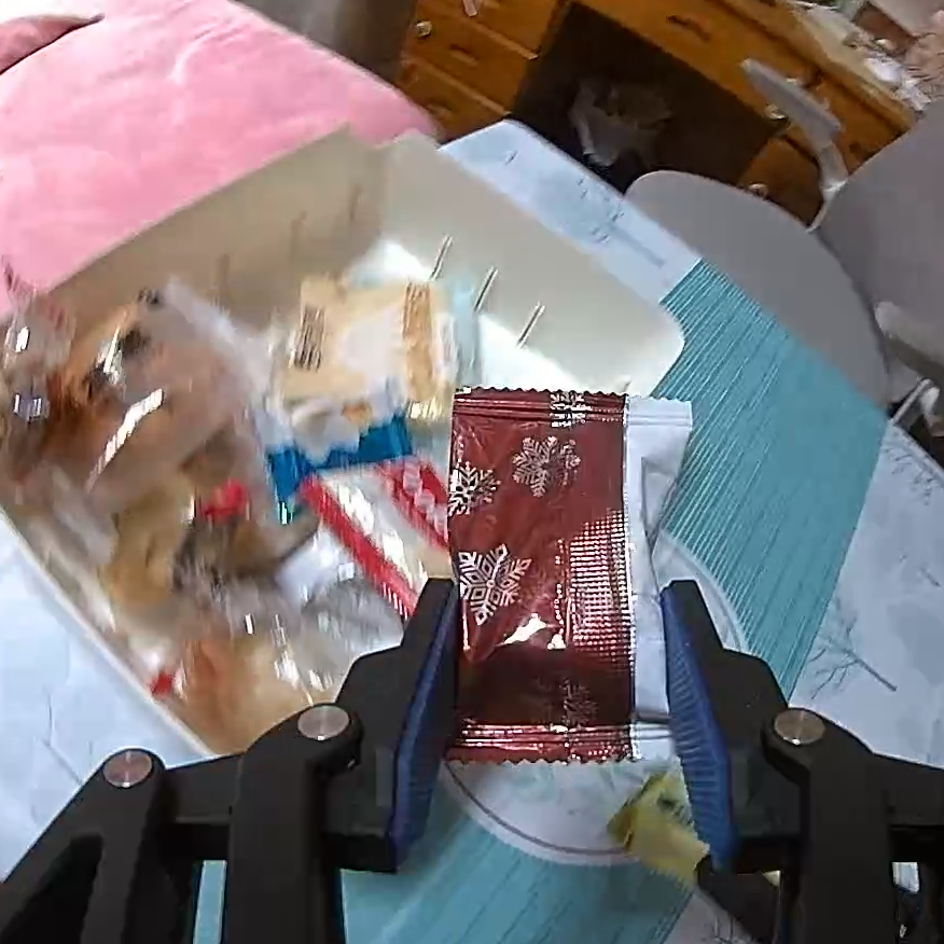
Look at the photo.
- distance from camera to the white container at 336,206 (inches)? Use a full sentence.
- The white container at 336,206 lies at roughly 15.7 inches from the camera.
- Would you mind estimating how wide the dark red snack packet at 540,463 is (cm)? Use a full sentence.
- The true width of the dark red snack packet at 540,463 is 3.0 centimetres.
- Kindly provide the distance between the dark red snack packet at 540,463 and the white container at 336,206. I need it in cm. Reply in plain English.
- Straight-line distance, the dark red snack packet at 540,463 to the white container at 336,206: 34.4 centimetres.
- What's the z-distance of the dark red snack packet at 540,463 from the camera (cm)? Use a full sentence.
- Looking through the camera, the dark red snack packet at 540,463 is about 12.4 centimetres away.
